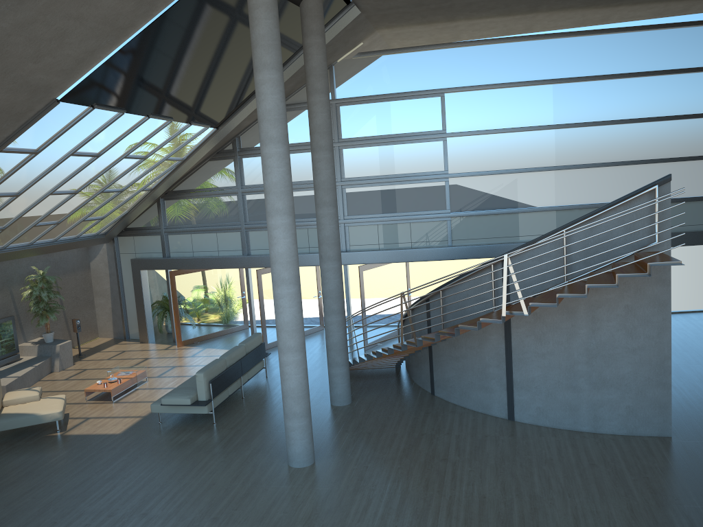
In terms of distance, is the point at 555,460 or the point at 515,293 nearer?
the point at 555,460

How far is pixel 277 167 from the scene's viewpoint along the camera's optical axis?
7845 millimetres

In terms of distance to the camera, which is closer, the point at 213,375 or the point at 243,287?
the point at 213,375

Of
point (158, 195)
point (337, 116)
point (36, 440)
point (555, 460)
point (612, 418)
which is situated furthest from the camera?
point (158, 195)

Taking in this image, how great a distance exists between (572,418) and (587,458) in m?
0.93

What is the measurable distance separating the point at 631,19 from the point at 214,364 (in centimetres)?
1199

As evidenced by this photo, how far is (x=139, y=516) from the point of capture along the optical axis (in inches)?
290

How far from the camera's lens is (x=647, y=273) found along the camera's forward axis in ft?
23.6

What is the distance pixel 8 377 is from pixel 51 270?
3.76m

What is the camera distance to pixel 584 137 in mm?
13317

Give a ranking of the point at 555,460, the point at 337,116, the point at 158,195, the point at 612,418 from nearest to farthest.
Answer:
the point at 555,460
the point at 612,418
the point at 337,116
the point at 158,195

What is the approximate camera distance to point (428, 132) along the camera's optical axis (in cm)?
1359

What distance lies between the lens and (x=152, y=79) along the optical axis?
369 inches

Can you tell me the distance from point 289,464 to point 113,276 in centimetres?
1041

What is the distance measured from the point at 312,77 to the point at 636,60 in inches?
298

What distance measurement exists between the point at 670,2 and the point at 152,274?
1502 cm

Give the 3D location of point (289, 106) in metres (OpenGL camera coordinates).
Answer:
(-1.44, 3.66, -14.14)

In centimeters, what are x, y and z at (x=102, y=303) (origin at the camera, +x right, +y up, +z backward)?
(-700, -113, -1714)

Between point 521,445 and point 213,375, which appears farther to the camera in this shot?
point 213,375

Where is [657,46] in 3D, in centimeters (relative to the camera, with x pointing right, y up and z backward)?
(654, 465, -1302)

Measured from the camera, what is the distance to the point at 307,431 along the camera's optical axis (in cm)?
836

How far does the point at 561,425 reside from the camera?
8992 millimetres

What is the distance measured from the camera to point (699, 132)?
43.2 feet
